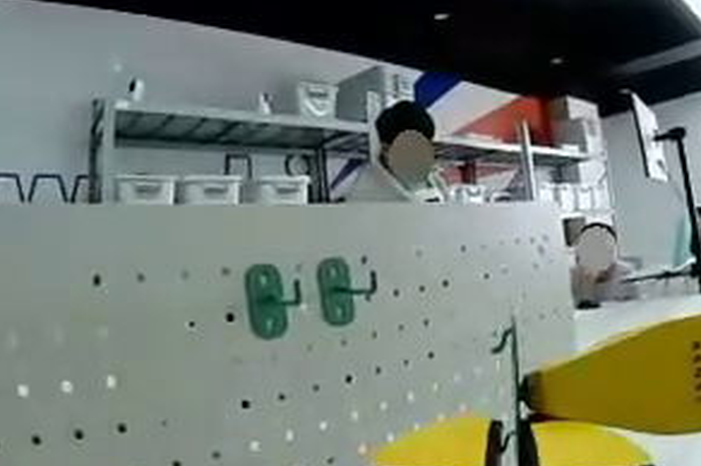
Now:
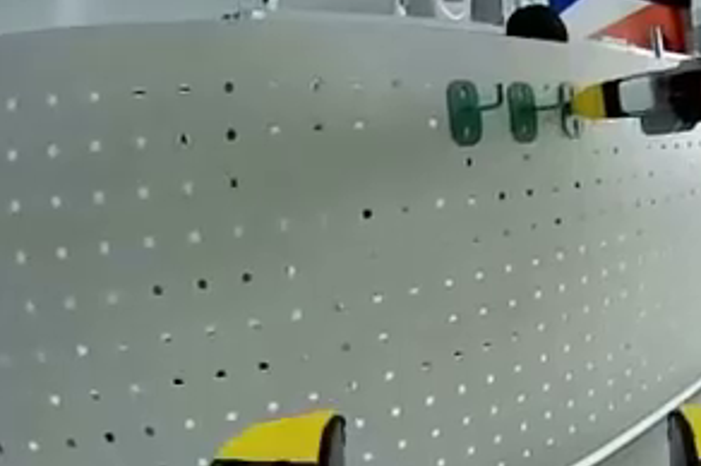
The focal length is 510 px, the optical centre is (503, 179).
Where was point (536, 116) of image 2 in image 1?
[351, 299]
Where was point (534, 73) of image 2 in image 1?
[351, 244]
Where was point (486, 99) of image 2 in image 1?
[290, 288]
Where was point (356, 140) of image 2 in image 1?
[145, 343]
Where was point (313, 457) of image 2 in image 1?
on the gripper
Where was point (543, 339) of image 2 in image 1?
out of view
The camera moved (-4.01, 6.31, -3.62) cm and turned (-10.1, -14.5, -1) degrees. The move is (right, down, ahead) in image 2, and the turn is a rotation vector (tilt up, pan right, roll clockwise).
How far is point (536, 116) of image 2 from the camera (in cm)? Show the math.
Same point in image 1: (351, 299)
Lens distortion: too large to triangulate
Depth ≈ 37.8 cm
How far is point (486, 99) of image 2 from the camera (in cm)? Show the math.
Same point in image 1: (290, 288)
Lens distortion: too large to triangulate
Depth ≈ 35.0 cm
